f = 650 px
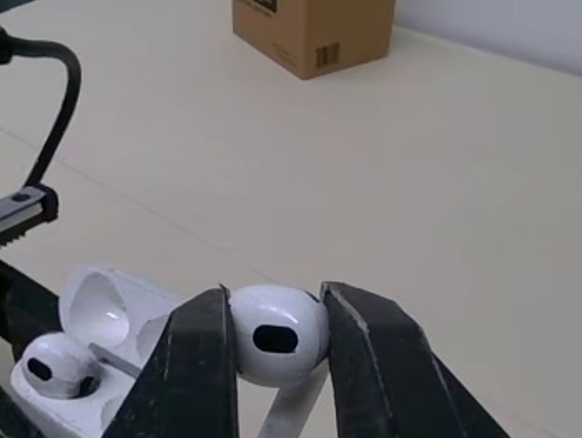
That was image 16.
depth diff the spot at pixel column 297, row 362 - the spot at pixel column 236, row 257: -13.5 inches.
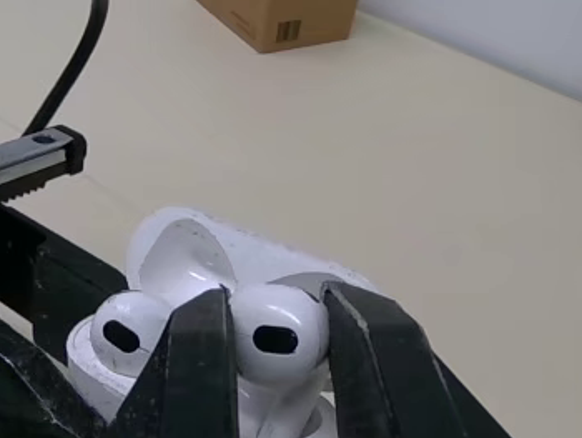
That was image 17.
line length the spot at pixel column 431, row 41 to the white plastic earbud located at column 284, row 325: 26.0 inches.
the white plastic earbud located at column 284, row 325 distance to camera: 3.7 inches.
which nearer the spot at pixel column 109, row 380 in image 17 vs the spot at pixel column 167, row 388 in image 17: The spot at pixel column 167, row 388 in image 17.
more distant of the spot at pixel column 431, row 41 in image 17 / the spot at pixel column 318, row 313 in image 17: The spot at pixel column 431, row 41 in image 17.
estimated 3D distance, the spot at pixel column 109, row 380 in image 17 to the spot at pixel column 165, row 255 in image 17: 1.0 inches.
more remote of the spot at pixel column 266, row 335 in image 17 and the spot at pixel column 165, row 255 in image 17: The spot at pixel column 165, row 255 in image 17.
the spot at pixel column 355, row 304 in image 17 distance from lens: 3.5 inches.
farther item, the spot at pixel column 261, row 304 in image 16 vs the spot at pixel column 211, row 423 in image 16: The spot at pixel column 261, row 304 in image 16.
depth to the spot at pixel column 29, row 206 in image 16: 8.8 inches.
